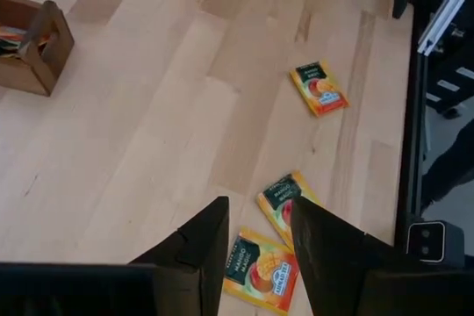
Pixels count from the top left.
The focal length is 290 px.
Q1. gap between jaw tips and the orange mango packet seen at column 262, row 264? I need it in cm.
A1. 20.4 cm

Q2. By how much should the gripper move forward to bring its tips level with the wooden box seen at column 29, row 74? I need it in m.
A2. 0.189 m

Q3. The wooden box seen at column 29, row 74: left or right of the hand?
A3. left

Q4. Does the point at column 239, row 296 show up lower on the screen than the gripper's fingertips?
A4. yes

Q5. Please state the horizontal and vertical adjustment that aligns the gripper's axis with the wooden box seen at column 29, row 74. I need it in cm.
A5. left: 20.3 cm / up: 4.1 cm

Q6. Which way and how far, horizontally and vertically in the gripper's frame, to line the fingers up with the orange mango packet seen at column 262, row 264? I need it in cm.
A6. right: 2.6 cm / down: 14.5 cm

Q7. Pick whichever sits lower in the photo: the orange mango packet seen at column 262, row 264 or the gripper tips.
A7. the orange mango packet seen at column 262, row 264

